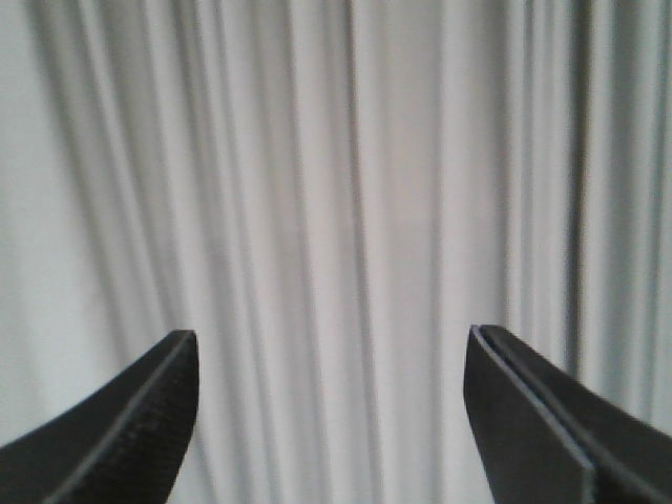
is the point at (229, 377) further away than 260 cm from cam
No
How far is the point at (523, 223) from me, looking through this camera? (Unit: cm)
Depth: 96.3 cm.
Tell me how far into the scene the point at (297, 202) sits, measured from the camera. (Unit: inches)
Roughly 38.8 in.
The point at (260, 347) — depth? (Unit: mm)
The depth is 1030 mm.
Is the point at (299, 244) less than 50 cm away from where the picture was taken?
No
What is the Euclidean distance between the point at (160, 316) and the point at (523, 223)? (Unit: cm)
Around 70.4 cm.
